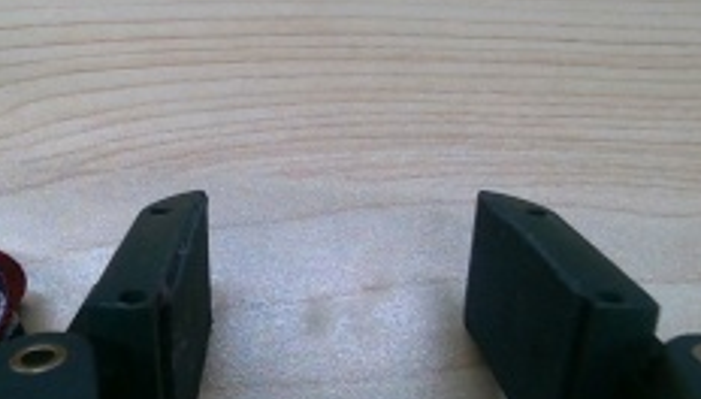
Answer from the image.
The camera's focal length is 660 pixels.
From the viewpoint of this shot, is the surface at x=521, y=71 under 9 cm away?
nope
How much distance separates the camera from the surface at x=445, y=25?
14.9 cm
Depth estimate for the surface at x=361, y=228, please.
12.0 cm
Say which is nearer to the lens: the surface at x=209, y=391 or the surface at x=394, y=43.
the surface at x=209, y=391
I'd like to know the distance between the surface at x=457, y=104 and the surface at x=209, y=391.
7.5 cm
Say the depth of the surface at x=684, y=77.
14.7 cm
